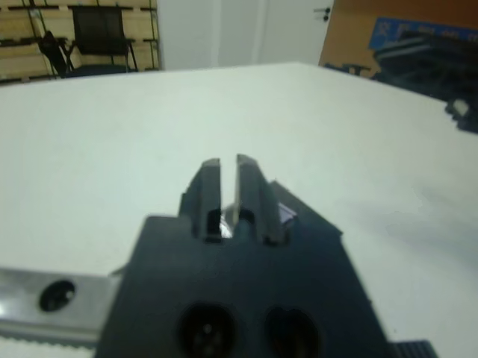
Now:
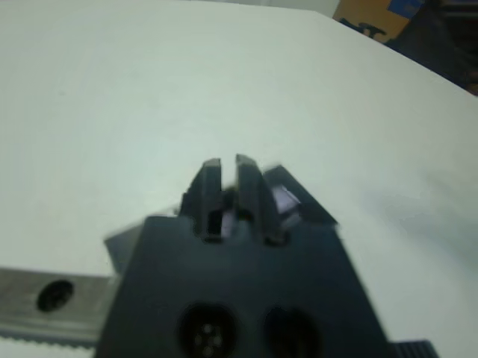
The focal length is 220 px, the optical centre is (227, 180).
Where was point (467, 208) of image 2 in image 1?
[470, 215]
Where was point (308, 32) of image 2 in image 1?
[296, 80]
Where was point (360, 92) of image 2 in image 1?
[348, 124]
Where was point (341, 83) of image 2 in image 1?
[329, 119]
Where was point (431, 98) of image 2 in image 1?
[422, 119]
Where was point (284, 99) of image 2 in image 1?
[276, 139]
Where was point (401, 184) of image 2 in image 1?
[396, 200]
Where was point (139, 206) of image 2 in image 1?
hidden
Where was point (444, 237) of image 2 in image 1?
[447, 246]
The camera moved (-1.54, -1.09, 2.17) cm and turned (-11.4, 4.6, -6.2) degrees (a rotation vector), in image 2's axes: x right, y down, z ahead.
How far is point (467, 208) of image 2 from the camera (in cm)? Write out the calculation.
In image 1: (470, 215)
Lens distortion: too large to triangulate
Depth ≈ 19.1 cm
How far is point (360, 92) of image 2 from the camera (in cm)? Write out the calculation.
In image 1: (348, 124)
Lens distortion: small
With the camera's turn undone = (348, 124) rotated by (11.4, -4.6, 6.2) degrees = (341, 91)
Parallax in x = 341 − 360 = -19 px
Pixels from centre = 341 − 227 = 114 px
Depth = (focal length × move right − pixels from centre × move ahead) ÷ parallax = (220 × (-1.54) − 114 × 2.17) ÷ (-19) = (-338.8 − 247.38) ÷ (-19) = -586.18 ÷ (-19) = 30.9 cm
